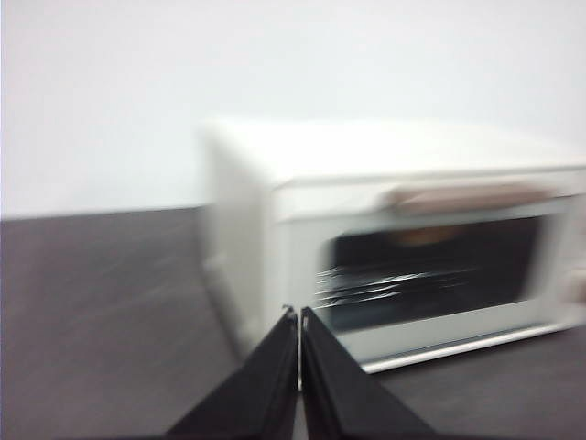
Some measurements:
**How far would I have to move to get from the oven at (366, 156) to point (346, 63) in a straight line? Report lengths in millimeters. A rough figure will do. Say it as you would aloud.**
Four hundred seventy-two millimetres

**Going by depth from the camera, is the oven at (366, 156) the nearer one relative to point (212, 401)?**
Nope

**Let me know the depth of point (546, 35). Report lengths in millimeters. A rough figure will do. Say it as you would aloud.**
Eight hundred sixty-eight millimetres

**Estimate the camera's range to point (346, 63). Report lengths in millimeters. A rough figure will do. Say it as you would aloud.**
Seven hundred thirty millimetres

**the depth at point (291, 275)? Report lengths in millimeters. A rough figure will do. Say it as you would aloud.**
Two hundred seventy-nine millimetres

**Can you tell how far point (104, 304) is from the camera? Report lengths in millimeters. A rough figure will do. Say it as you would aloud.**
Four hundred forty-eight millimetres

